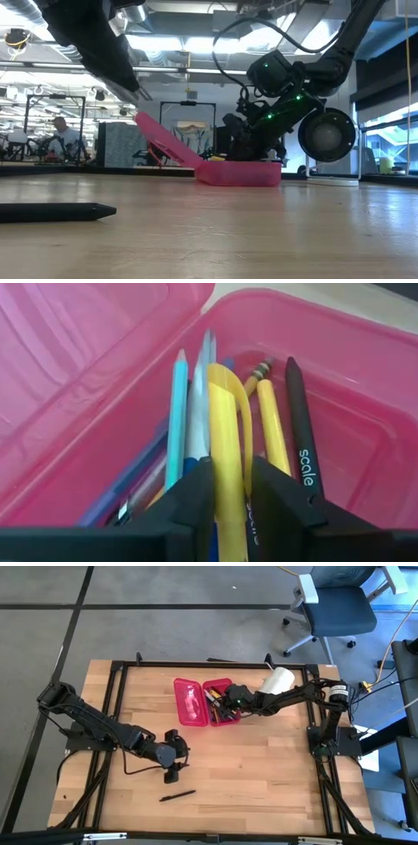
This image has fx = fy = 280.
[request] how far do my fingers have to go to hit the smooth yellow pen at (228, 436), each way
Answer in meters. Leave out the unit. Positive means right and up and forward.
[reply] -0.003, 0.017, -0.003
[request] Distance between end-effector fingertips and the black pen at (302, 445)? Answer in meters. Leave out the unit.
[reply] 0.046
